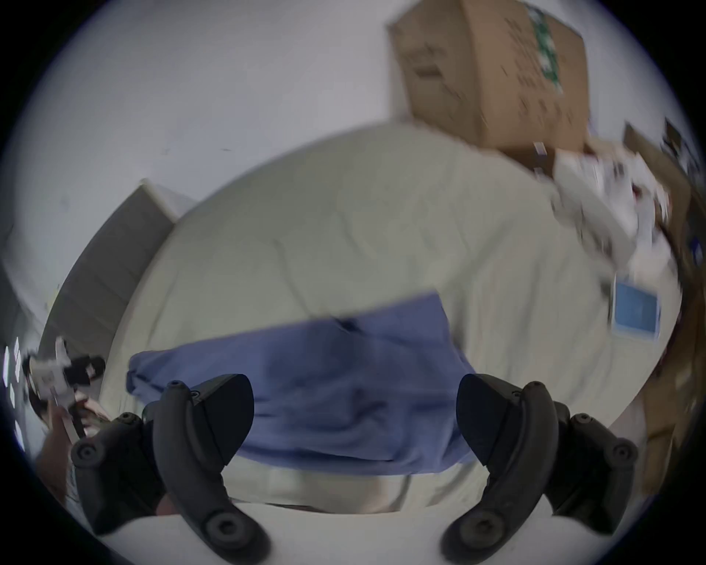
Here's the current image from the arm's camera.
Q1. Quick check: how far is pixel (x=400, y=259) from pixel (x=370, y=336) (cm)? Answer in JSON.
A1. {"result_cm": 12.1}

Q2. Say which is more distant from the camera: pixel (x=283, y=308) or pixel (x=392, y=177). Answer in JSON.
A2. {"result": "pixel (x=392, y=177)"}

Q3. how far is it pixel (x=405, y=295) to pixel (x=283, y=308)
Measure in cm. Answer in JSON.
A3. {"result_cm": 17.3}

Q4. Determine the distance from pixel (x=500, y=215) to pixel (x=392, y=177). Measure in cm. Answer in JSON.
A4. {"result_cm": 24.2}

Q5. Estimate the distance from the camera to pixel (x=370, y=336). Measure in cm. Answer in JSON.
A5. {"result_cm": 22.3}

